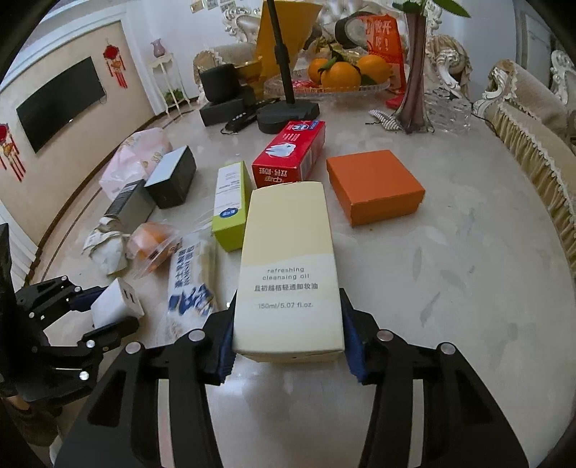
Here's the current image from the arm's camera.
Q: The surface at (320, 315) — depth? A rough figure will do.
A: Maybe 3 in.
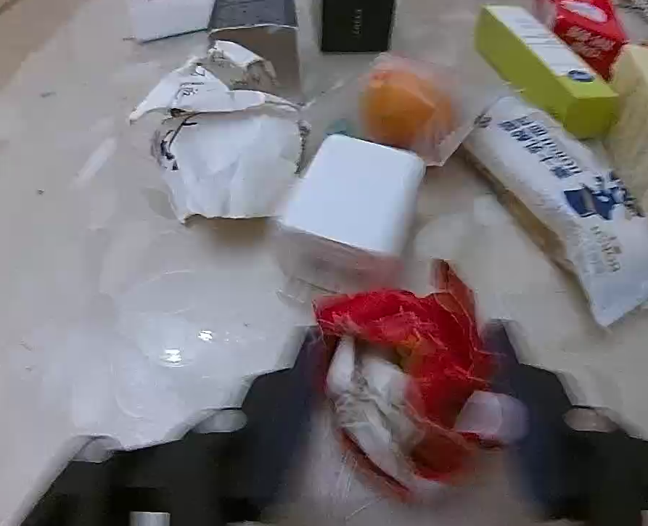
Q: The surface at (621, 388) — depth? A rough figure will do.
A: Maybe 5 in.
